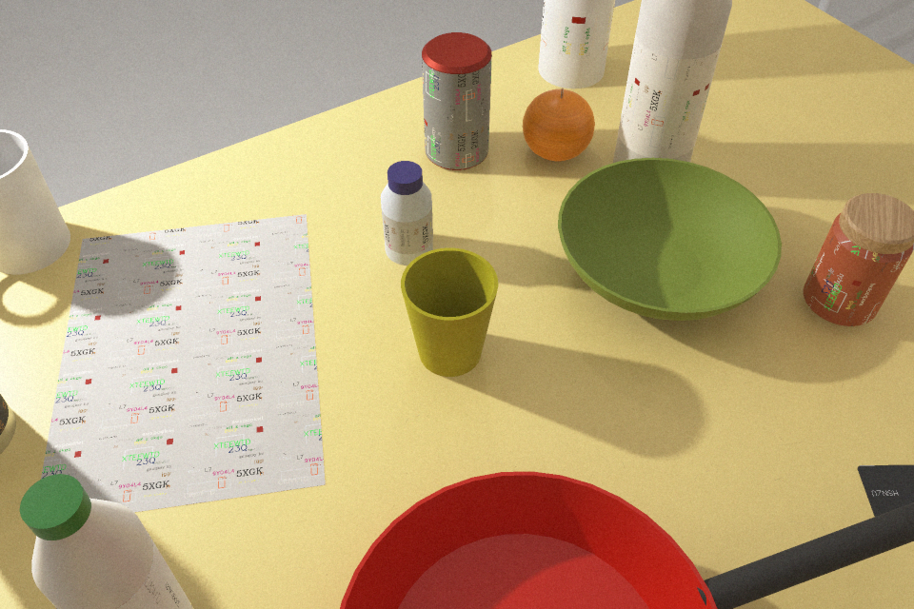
[INFO] camera distance the cup @ [449, 295] minus the bottle @ [94, 551]: 10.5 inches
[INFO] distance camera to point [11, 432]: 26.1 inches
[INFO] the jar @ [861, 259] observed depth: 26.5 inches
[INFO] depth at point [547, 25]: 36.4 inches
[INFO] camera-nearest of the bowl @ [668, 238] and point [30, 582]: point [30, 582]
[INFO] range to point [479, 327]: 25.7 inches
[INFO] point [161, 481] depth estimate: 25.1 inches
[INFO] sensor-to-point [848, 253] distance: 26.7 inches
